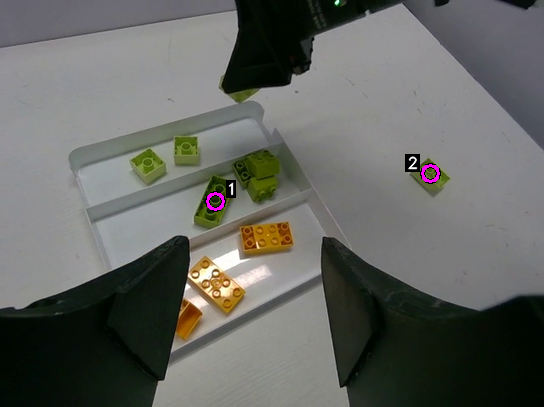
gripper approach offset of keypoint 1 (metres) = 0.196
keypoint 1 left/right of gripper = left
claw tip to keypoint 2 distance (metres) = 0.446
